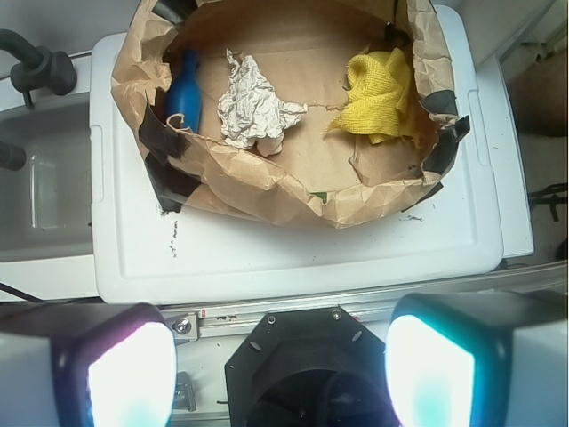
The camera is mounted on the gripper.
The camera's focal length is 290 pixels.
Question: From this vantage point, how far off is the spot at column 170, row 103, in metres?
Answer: 0.272 m

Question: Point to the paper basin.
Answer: column 267, row 191

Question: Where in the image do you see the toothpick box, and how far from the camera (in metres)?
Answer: toothpick box not found

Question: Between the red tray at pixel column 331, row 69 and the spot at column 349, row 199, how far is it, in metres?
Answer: not visible

